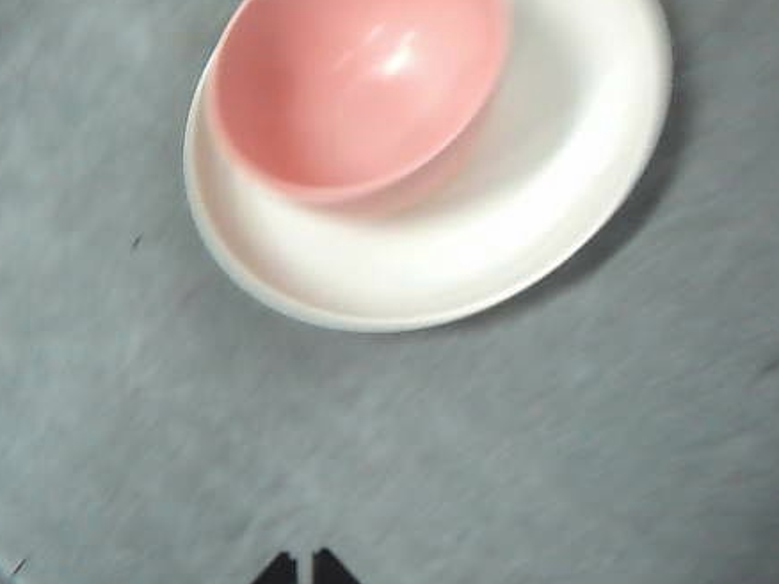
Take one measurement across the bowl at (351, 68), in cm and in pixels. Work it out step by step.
Real span: about 12.0 cm
Edge pixels: (208, 82), (495, 82)
Span in pixels = 495 - 208 = 287 px
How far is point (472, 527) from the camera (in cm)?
30.5
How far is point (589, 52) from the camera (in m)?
0.342
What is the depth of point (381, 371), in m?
0.337
